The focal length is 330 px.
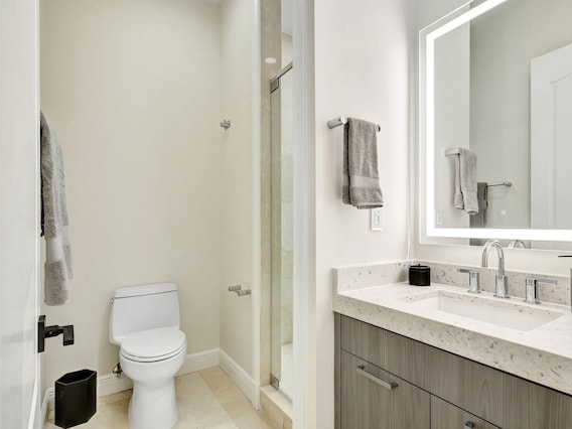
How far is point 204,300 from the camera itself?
257cm

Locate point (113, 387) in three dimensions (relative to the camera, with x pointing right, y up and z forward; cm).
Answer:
(-111, -111, 220)

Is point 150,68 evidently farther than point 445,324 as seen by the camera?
Yes

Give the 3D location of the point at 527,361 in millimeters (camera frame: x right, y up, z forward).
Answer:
(623, -378, 835)

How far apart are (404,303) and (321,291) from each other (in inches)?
13.5

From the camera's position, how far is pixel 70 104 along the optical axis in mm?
2126

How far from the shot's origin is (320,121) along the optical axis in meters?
1.44

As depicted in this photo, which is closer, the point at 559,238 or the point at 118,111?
the point at 559,238

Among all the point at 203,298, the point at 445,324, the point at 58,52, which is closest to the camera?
the point at 445,324

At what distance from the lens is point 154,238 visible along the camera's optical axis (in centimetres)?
239

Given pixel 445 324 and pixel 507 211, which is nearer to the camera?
pixel 445 324

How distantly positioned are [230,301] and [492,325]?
1794 mm

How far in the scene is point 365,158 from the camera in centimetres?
146

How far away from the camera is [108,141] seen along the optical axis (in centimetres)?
224

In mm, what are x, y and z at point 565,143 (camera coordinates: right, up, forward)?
(1076, 273, 1240)

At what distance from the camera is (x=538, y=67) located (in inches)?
52.1

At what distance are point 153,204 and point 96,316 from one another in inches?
31.3

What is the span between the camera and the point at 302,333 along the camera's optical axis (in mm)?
1474

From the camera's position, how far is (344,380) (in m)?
1.41

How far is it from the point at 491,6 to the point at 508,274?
46.8 inches

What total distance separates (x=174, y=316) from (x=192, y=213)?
2.40 ft

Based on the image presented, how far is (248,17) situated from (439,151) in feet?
4.84

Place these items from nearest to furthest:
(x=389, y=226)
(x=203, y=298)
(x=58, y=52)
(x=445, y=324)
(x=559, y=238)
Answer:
(x=445, y=324)
(x=559, y=238)
(x=389, y=226)
(x=58, y=52)
(x=203, y=298)
